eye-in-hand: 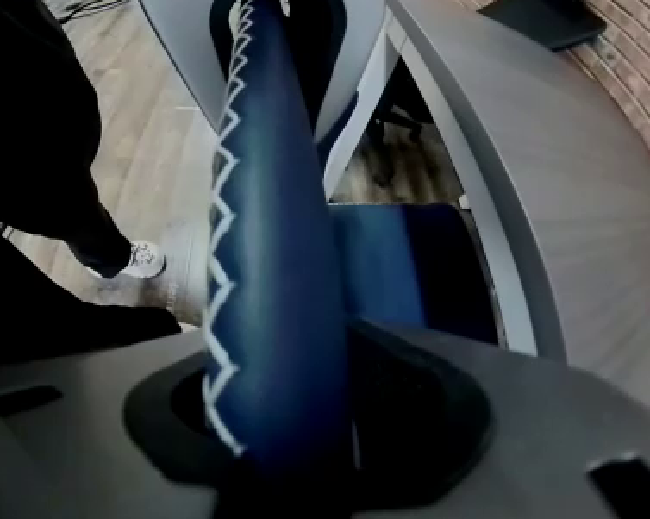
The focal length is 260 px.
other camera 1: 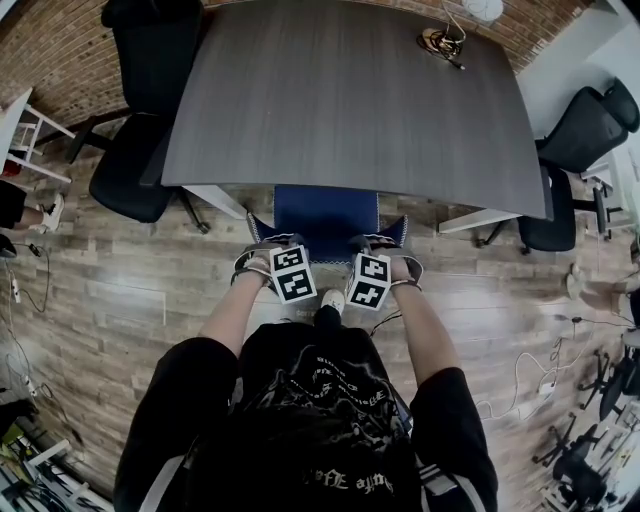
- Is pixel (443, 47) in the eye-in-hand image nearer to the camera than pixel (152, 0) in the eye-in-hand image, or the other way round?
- Pixel (152, 0) in the eye-in-hand image is closest.
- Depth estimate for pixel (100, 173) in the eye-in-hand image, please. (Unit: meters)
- Approximately 0.749 m.
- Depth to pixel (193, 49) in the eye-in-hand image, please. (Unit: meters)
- The depth is 0.071 m.
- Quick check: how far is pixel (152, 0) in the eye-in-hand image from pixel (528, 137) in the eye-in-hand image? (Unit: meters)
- ~0.290 m
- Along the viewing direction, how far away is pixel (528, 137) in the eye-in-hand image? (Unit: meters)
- Depth: 0.189 m.
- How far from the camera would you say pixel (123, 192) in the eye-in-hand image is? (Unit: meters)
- It's roughly 0.763 m from the lens.
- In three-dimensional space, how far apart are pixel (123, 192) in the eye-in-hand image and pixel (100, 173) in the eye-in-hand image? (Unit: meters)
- Straight line: 0.144 m.
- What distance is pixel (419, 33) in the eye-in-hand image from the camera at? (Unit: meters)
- Around 0.217 m.
